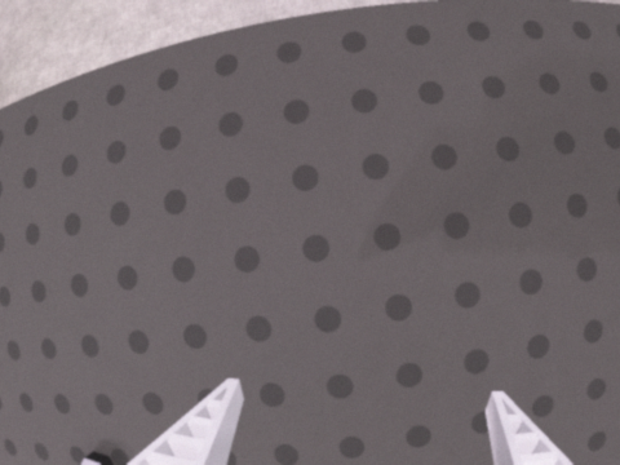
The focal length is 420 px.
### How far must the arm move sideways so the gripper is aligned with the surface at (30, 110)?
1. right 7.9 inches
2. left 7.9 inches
2

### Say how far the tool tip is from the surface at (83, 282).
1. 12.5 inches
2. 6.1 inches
2

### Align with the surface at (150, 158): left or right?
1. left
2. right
1

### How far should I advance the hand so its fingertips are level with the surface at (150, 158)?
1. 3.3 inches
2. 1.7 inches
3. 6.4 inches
1

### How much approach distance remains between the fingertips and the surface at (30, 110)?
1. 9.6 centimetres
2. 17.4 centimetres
1

